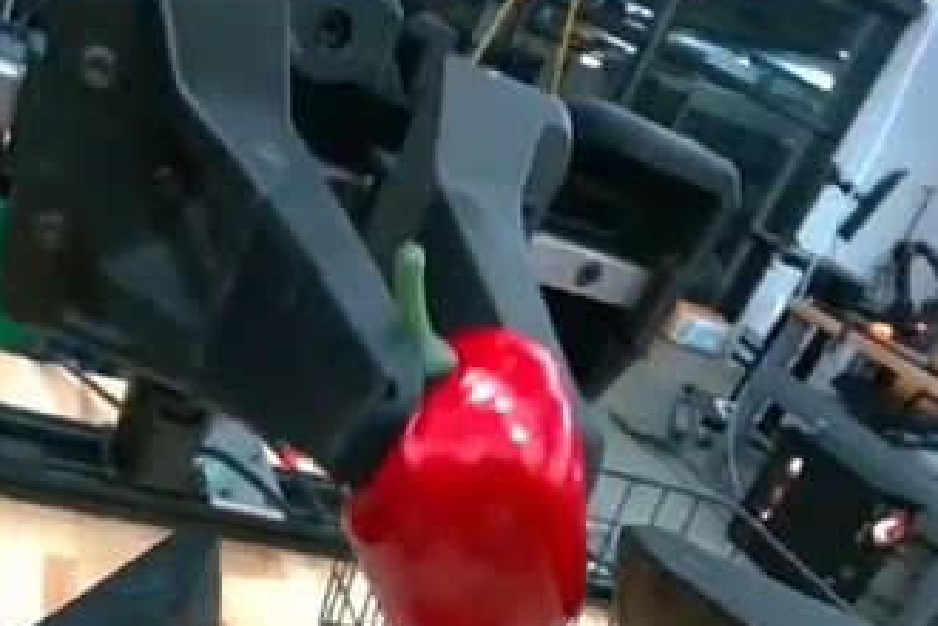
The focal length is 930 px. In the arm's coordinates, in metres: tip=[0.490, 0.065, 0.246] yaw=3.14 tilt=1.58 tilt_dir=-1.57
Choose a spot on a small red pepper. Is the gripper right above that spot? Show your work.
Small red pepper: pixel (467, 510)
Where the gripper would land: (443, 578)
Error right in the image ~ -0.006 m (as if seen from straight overhead; perspective puts the point's pixel right of the landing spot)
Error up in the image ~ -0.016 m (as if seen from straight overhead; perspective puts the point's pixel above the landing spot)
Image right, in the arm's axes = (cos(yaw), sin(yaw)) = (cos(3.14), sin(3.14)) = (-1.000, 0.002)
Image up, in the arm's axes = (-sin(yaw), cos(yaw)) = (-0.002, -1.000)
Move = error right * image right + error up * image up = -0.006 * (-1.000, 0.002) + (-0.016) * (-0.002, -1.000) = (0.006, 0.016) m
Goal = tip + move = (0.490, 0.065) + (0.006, 0.016) = (0.496, 0.081) m
Distance to move = sqrt(0.006**2 + 0.016**2) = 0.017 m
Lined up (within 0.02 m)? 0.017 < 0.02, so yes
